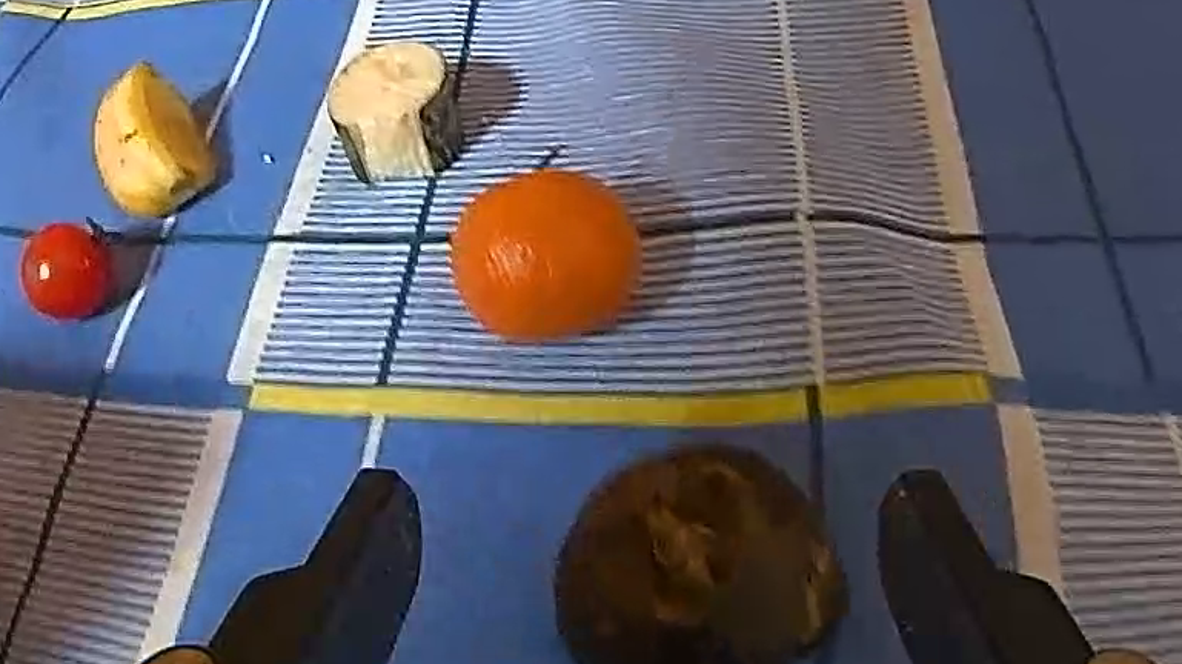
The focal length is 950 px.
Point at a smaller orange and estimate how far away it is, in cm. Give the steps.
Location: (543, 245)
Opposite edges: (451, 253), (640, 253)
Size in pixels = 640 - 451 = 189 px
Actual size ~ 3.9 cm
Depth = focal length * actual size / size in pixels = 950 * 3.9 / 189 = 19.6 cm
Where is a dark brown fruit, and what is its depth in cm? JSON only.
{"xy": [697, 571], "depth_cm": 14.5}
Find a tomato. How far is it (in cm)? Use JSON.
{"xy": [65, 272], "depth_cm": 20.6}
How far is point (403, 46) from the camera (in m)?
0.240
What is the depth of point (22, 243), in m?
0.234
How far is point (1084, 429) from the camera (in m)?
0.175
